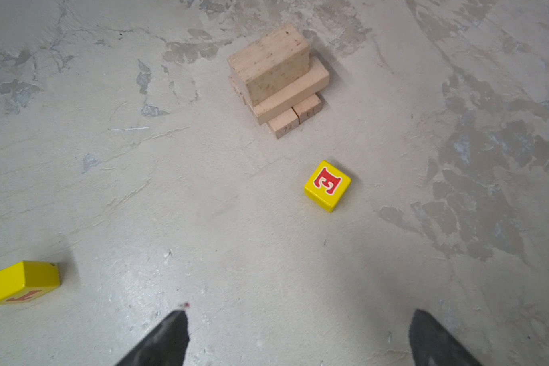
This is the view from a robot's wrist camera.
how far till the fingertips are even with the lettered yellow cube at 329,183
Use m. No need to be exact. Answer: About 0.13 meters.
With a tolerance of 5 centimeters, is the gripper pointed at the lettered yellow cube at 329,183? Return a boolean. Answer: true
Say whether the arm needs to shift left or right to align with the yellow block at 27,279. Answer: left
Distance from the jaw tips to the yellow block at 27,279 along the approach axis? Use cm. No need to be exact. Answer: Around 8 centimeters forward.
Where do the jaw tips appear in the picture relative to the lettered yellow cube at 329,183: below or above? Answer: The jaw tips appear below the lettered yellow cube at 329,183 in the picture.
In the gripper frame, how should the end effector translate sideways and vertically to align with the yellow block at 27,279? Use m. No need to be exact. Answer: You'd move 0.19 meters left and 0.06 meters down.
